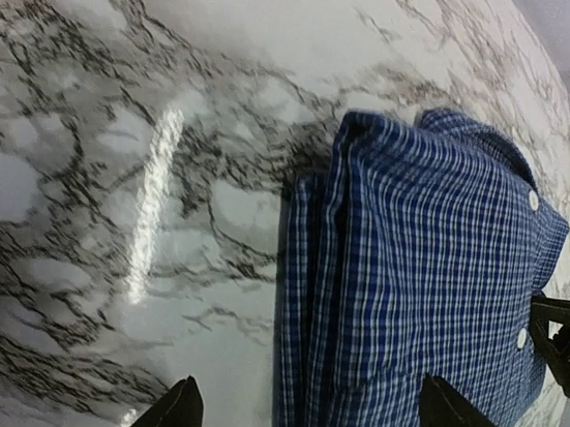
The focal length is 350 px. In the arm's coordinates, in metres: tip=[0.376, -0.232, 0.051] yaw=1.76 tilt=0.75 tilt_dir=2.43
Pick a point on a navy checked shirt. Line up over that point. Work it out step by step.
Navy checked shirt: at (421, 246)
Where the gripper would land: (247, 356)
Error right in the picture ≈ 0.080 m
Error up in the picture ≈ 0.039 m
Picture right, in the arm's axes = (cos(yaw), sin(yaw)) = (cos(1.76), sin(1.76)) = (-0.188, 0.982)
Picture up, in the arm's axes = (-sin(yaw), cos(yaw)) = (-0.982, -0.188)
Move = error right × picture right + error up × picture up = 0.080 × (-0.188, 0.982) + 0.039 × (-0.982, -0.188) = (-0.053, 0.071) m
Target = tip + move = (0.376, -0.232) + (-0.053, 0.071) = (0.323, -0.161) m
Distance to move = √((-0.053)² + 0.071²) = 0.089 m
Already lined up (within 0.02 m)? 0.089 ≥ 0.02, so no
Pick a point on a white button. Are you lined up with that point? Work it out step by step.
White button: at (522, 332)
Where the gripper would land: (247, 356)
Error right in the picture ≈ 0.209 m
Error up in the picture ≈ -0.037 m, after correcting for the viewing angle (in raw pixels, the point is above the landing spot)
Picture right, in the arm's axes = (cos(yaw), sin(yaw)) = (cos(1.76), sin(1.76)) = (-0.188, 0.982)
Picture up, in the arm's axes = (-sin(yaw), cos(yaw)) = (-0.982, -0.188)
Move = error right × picture right + error up × picture up = 0.209 × (-0.188, 0.982) + (-0.037) × (-0.982, -0.188) = (-0.003, 0.212) m
Target = tip + move = (0.376, -0.232) + (-0.003, 0.212) = (0.373, -0.020) m
Distance to move = √((-0.003)² + 0.212²) = 0.212 m
Lined up (within 0.02 m)? 0.212 ≥ 0.02, so no
